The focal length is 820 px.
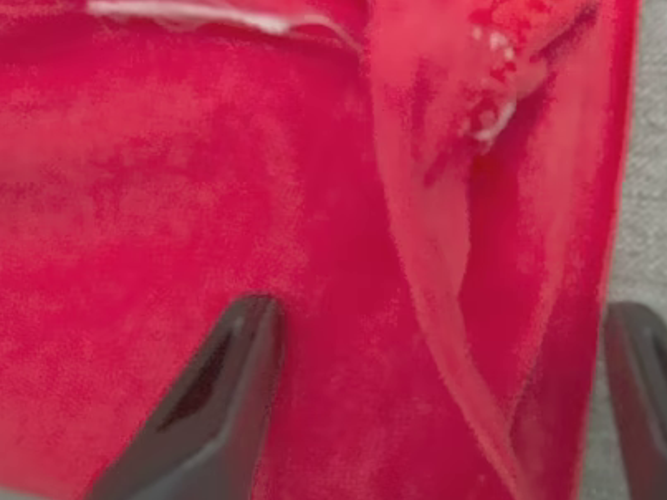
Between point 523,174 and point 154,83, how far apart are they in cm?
5.5

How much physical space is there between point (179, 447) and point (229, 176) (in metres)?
0.047

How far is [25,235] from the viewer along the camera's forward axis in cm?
12.8

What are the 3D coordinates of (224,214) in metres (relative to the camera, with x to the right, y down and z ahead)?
(-0.016, -0.005, 0.120)

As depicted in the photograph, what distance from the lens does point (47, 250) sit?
127mm

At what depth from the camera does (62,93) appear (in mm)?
125

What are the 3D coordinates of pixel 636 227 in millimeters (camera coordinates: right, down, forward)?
(40, -3, 105)

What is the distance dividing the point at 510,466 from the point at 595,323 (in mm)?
22

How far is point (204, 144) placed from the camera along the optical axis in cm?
11.9

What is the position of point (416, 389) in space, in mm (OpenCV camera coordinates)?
(11, 19, 111)

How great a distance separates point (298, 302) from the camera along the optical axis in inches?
4.59

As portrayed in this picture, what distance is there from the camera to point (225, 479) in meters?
0.086

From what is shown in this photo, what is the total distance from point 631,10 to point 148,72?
6.9cm

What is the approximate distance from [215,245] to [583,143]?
5.4 cm

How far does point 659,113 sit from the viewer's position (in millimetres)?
105

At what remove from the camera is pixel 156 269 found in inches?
4.82

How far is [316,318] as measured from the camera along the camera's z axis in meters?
0.116
